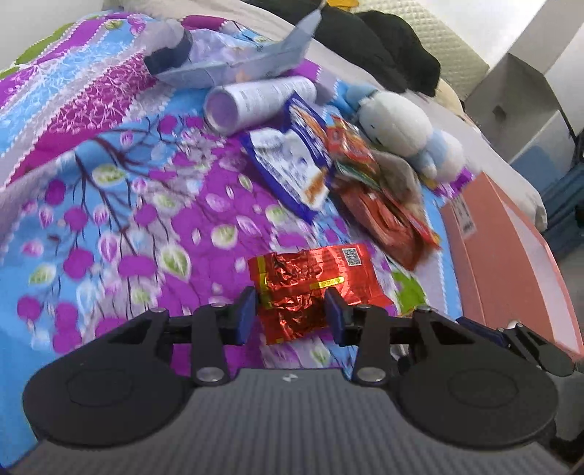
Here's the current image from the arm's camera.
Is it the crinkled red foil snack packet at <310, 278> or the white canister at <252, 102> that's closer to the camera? the crinkled red foil snack packet
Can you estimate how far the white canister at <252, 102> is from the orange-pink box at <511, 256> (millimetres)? 370 millimetres
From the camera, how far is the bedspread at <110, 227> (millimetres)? 163 millimetres
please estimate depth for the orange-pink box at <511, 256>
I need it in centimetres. 26.4 centimetres
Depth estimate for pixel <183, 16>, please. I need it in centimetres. 38.1 centimetres
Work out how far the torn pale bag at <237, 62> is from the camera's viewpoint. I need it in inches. 10.5 inches
